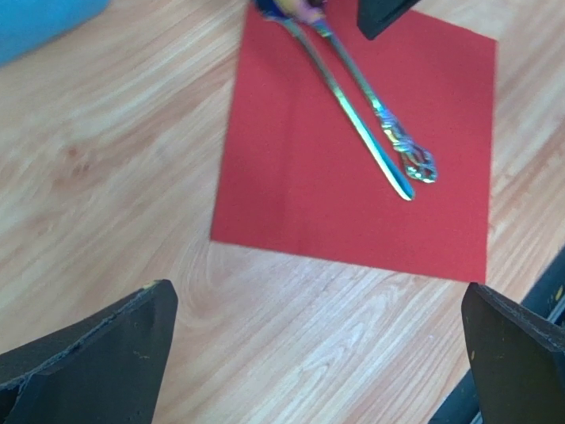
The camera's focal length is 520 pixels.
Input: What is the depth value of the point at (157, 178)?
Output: 31.8 cm
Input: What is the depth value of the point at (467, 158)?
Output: 38.3 cm
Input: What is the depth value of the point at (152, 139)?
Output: 32.1 cm
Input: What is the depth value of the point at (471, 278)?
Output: 36.6 cm
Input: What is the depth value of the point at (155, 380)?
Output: 13.5 cm
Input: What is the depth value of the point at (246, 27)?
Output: 35.1 cm
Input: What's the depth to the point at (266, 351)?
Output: 31.7 cm
